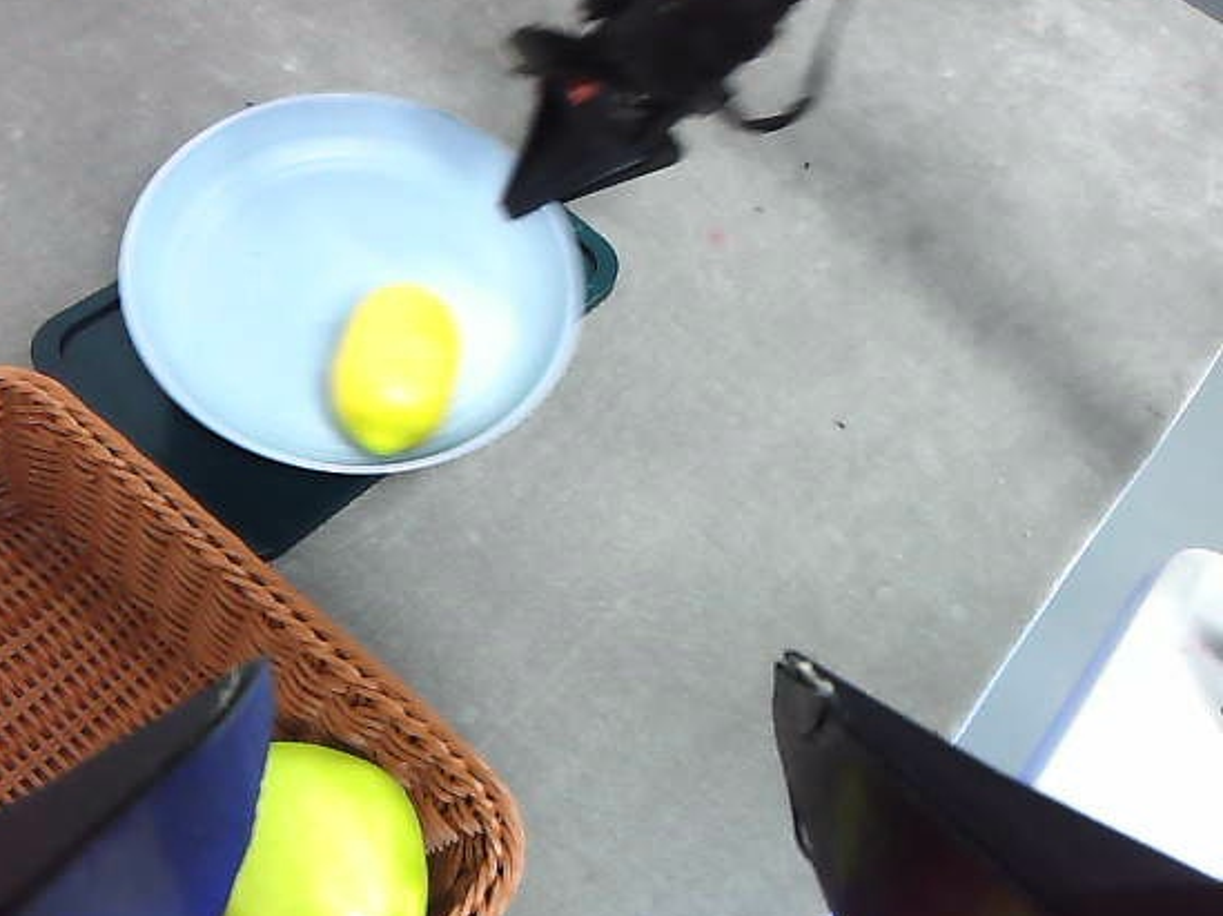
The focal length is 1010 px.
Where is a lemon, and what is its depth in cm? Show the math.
Pixel: (395, 366)
Opposite edges: (337, 351), (457, 388)
Apparent size = √((457 - 337)² + (388 - 351)²) = 126 px
Actual size ≈ 5.7 cm
Distance from the camera = focal length × actual size / apparent size = 1010 × 5.7 / 126 = 45.7 cm
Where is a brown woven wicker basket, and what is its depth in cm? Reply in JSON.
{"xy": [1, 618], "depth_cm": 40.8}
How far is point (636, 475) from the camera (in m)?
0.49
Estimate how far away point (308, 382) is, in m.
0.48
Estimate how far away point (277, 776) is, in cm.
32.5
